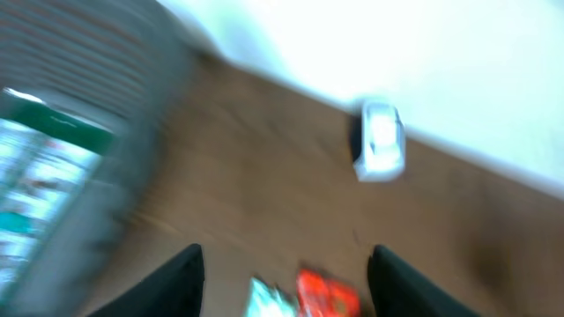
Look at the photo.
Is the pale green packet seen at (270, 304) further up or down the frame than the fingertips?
down

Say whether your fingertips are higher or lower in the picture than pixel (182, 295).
higher

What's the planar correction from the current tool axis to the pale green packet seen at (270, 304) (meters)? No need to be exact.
left by 0.02 m, down by 0.32 m

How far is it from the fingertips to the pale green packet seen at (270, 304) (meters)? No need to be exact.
0.39 m

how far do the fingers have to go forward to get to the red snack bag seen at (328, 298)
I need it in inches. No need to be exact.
10 in

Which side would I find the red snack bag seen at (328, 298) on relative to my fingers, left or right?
right

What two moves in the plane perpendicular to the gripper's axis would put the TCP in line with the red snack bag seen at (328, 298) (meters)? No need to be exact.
right by 0.07 m, down by 0.34 m

